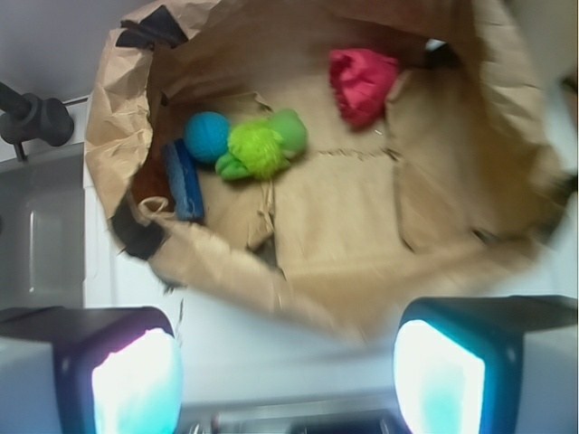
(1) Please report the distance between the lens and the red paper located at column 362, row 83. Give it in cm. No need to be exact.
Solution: around 22 cm
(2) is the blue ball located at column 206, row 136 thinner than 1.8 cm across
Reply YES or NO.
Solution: NO
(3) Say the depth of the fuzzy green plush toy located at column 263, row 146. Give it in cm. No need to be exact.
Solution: around 22 cm
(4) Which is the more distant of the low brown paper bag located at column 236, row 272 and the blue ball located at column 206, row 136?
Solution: the blue ball
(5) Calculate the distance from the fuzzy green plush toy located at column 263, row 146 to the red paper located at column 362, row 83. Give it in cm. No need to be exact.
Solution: around 9 cm
